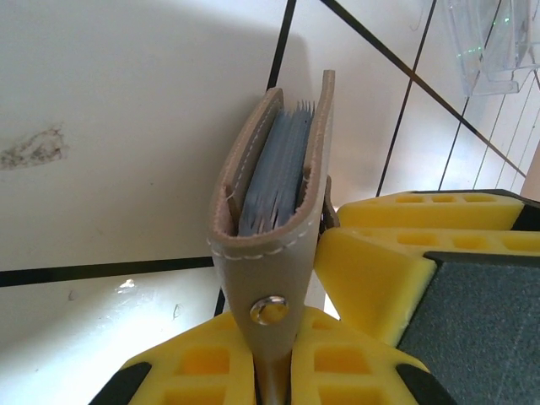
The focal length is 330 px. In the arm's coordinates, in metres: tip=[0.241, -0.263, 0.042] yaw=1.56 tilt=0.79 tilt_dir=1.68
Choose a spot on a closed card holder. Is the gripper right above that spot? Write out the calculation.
Closed card holder: at (272, 254)
Where the gripper would land: (202, 276)
Gap right in the image ≈ -0.020 m, after correcting for the viewing angle (in raw pixels, the point is right of the landing spot)
Gap up in the image ≈ 0.039 m
Image right, in the arm's axes = (cos(yaw), sin(yaw)) = (cos(1.56), sin(1.56)) = (0.011, 1.000)
Image up, in the arm's axes = (-sin(yaw), cos(yaw)) = (-1.000, 0.011)
Move = gap right × image right + gap up × image up = -0.020 × (0.011, 1.000) + 0.039 × (-1.000, 0.011) = (-0.039, -0.020) m
Target = tip + move = (0.241, -0.263) + (-0.039, -0.020) = (0.202, -0.283) m
Distance to move = √((-0.039)² + (-0.020)²) = 0.044 m
Lined up (within 0.02 m)? 0.044 ≥ 0.02, so no
